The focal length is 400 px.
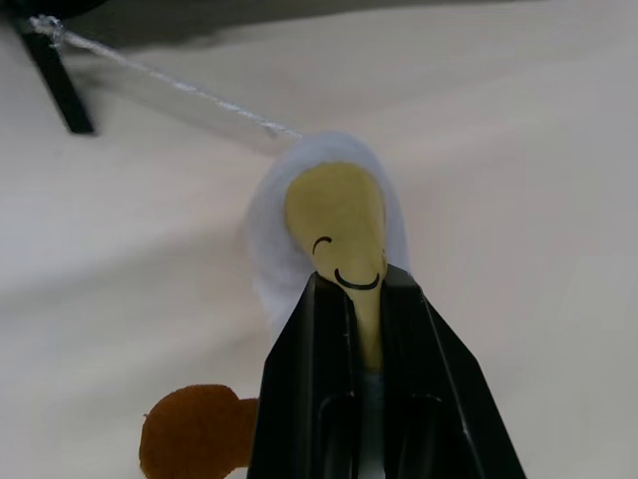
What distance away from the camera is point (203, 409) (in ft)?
0.260

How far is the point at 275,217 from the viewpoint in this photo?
108 millimetres

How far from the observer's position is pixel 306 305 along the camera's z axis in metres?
0.072

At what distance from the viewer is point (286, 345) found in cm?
6.6

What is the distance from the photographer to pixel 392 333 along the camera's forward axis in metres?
0.067

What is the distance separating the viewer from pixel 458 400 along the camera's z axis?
0.195 feet

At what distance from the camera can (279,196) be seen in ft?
0.357

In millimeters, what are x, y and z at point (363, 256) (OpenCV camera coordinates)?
(8, 3, 76)

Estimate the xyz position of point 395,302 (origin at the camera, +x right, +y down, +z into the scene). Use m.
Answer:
(0.014, 0.011, 0.071)

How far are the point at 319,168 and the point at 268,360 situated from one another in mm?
48

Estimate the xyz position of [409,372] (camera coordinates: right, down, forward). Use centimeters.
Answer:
(1.4, 2.1, 6.2)

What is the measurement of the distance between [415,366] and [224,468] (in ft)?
0.138

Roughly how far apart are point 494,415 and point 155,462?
0.199ft

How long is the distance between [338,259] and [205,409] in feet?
0.132

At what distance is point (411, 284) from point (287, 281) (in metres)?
0.038

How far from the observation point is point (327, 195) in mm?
87

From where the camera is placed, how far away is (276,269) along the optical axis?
106 mm
